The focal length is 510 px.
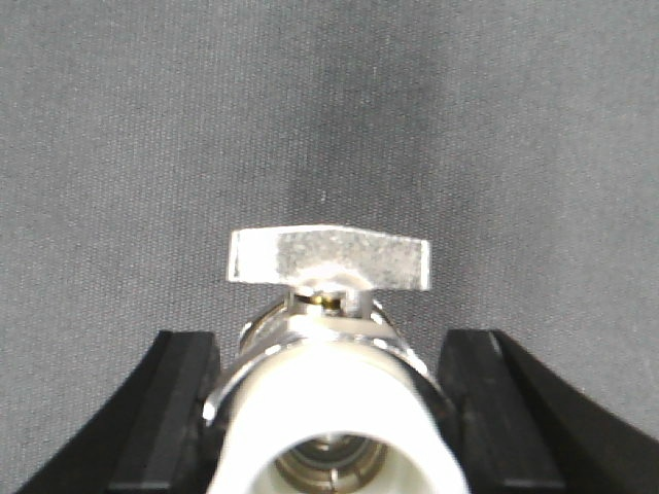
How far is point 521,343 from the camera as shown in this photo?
234 mm

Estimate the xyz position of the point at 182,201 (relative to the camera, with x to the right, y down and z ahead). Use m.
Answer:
(-0.068, -0.014, 0.237)

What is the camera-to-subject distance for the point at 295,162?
237 millimetres

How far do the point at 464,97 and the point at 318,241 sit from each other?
0.532ft

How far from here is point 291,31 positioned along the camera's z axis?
239 mm

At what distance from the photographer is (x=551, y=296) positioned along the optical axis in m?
0.234

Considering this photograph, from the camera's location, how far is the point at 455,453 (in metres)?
0.091

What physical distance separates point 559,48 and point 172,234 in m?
0.199

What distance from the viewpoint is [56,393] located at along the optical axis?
23.6 cm

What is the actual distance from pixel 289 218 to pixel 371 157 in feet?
0.154

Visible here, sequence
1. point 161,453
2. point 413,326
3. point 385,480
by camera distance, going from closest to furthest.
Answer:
1. point 161,453
2. point 385,480
3. point 413,326

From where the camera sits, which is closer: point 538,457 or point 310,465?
point 538,457

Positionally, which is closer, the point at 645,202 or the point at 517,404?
the point at 517,404

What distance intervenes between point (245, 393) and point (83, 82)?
0.205 meters

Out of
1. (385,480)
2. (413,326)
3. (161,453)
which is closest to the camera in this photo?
(161,453)

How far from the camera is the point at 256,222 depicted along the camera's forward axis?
0.237 m

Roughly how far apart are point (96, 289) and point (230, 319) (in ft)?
0.207

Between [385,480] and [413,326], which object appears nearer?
[385,480]

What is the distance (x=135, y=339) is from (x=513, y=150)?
7.65 inches

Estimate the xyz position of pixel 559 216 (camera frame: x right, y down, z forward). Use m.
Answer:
(0.106, -0.006, 0.235)

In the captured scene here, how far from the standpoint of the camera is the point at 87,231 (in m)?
0.237

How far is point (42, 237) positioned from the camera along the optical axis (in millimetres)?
237

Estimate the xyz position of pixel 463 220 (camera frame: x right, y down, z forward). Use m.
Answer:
(0.062, -0.005, 0.235)
